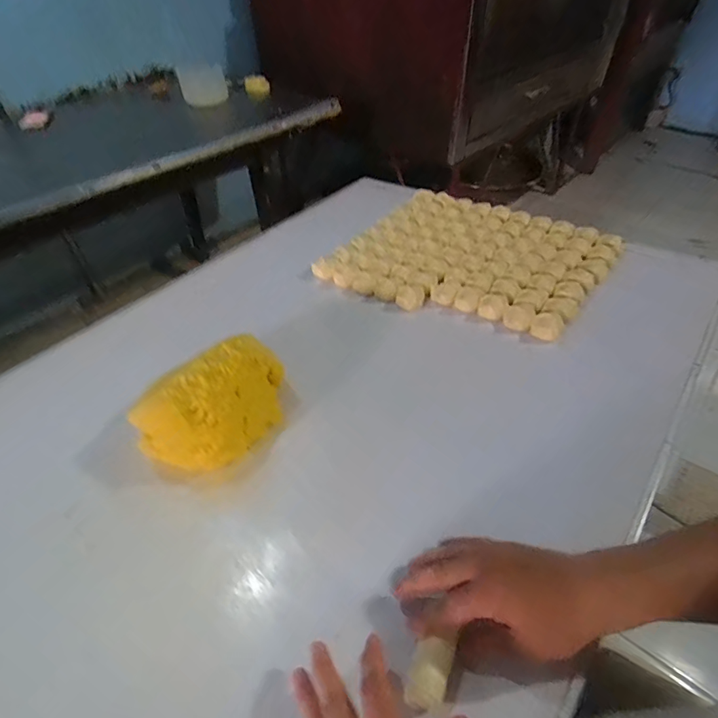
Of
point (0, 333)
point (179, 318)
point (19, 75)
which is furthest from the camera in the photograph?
point (0, 333)

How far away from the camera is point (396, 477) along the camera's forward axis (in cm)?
78.5

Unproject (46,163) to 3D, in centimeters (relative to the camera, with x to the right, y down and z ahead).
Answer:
(-121.3, -75.8, 171.4)

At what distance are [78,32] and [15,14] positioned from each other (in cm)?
19.2

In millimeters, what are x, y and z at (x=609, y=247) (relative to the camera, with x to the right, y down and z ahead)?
(433, -192, 765)

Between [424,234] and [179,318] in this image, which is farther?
[179,318]

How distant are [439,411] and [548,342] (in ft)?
0.698

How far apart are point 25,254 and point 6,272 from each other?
100 millimetres

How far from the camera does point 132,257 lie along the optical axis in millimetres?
2226

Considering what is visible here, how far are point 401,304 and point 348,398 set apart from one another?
19.8cm

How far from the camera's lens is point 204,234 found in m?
2.423

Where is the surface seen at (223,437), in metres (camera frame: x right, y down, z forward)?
(-0.150, 0.086, 0.488)

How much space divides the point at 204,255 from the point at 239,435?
7.310 ft

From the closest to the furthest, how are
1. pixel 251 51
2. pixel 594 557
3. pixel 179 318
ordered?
pixel 594 557
pixel 179 318
pixel 251 51

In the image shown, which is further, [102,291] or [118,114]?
[102,291]

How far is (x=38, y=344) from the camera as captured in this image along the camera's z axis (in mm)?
1932

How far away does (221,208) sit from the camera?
7.688ft

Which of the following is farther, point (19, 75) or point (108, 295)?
point (108, 295)

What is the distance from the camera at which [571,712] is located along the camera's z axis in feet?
1.136

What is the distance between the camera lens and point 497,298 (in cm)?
68.4

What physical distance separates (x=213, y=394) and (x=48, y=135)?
5.886 ft

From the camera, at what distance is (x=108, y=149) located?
1828 millimetres

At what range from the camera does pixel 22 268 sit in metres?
1.838
